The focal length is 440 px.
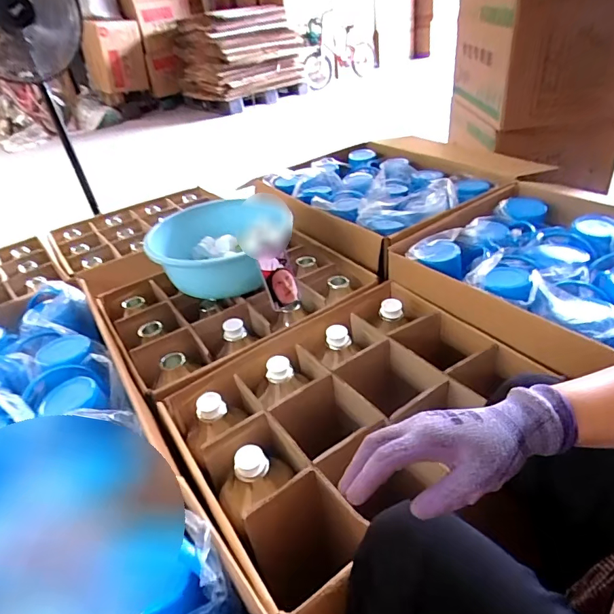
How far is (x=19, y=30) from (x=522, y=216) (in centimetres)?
204.9

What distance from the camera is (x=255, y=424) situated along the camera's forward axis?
2.511 feet

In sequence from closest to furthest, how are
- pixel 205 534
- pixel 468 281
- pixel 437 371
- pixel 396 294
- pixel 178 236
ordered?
pixel 205 534, pixel 437 371, pixel 468 281, pixel 396 294, pixel 178 236

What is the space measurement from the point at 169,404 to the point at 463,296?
62.3cm

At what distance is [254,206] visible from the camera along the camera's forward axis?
48.68 inches

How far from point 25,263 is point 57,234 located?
27.4 centimetres

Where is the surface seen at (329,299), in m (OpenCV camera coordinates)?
(0.055, -0.020, 1.102)

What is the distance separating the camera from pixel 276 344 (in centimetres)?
93.9

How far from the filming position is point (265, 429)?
76.9cm

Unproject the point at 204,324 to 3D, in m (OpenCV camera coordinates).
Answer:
(-0.242, 0.042, 1.032)

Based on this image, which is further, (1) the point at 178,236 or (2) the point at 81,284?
(1) the point at 178,236

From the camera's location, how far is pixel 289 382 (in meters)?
0.858

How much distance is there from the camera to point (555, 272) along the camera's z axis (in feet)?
2.963

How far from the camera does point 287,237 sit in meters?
1.121

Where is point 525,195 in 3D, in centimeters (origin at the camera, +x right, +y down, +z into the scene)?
(60.8, -31.1, 122.4)

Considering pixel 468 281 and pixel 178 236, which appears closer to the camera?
pixel 468 281

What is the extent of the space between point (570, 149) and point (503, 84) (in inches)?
12.92

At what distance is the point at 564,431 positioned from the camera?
0.371 metres

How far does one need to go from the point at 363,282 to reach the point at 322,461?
0.553 metres

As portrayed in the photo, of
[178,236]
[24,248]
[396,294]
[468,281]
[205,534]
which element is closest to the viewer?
[205,534]

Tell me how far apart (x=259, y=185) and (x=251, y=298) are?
2.351 ft

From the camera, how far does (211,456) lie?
73.6cm

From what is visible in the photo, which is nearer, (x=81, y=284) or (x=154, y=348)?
(x=154, y=348)
